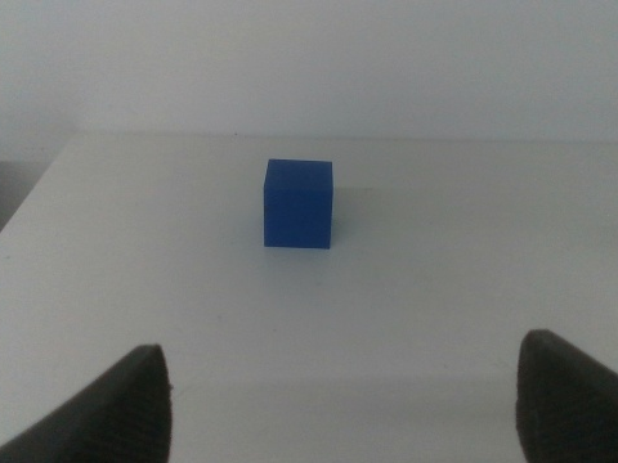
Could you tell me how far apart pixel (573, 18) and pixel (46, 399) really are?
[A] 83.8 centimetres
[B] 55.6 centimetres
B
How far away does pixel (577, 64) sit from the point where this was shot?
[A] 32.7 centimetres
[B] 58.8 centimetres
B
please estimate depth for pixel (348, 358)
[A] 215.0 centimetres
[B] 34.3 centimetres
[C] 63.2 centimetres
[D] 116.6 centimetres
B
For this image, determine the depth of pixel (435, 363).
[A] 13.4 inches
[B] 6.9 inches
A
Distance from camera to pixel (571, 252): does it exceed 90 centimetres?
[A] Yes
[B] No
B
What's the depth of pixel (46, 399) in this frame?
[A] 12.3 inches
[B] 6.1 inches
A
